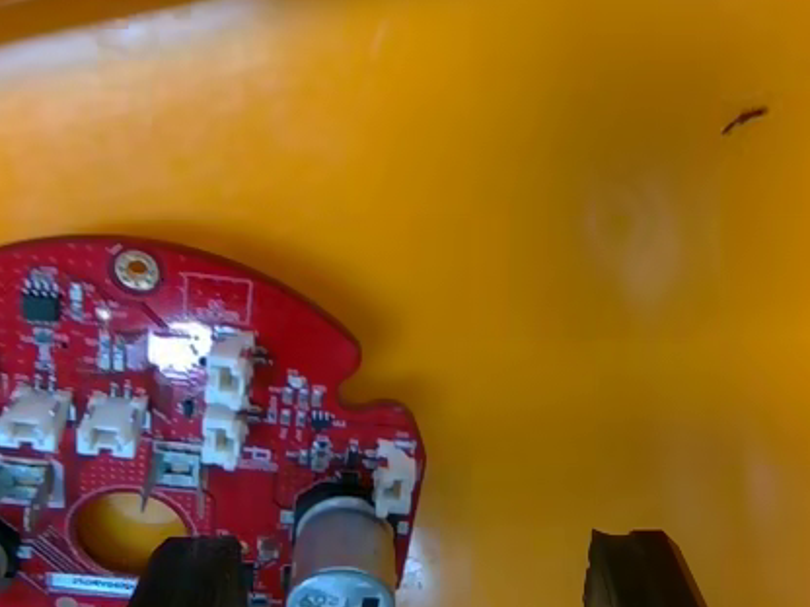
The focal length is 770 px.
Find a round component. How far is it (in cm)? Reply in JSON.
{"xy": [343, 569], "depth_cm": 11.4}
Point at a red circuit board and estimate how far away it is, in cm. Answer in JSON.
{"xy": [71, 318], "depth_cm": 11.7}
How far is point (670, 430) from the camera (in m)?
0.14
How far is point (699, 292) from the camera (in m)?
0.13
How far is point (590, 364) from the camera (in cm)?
13.4
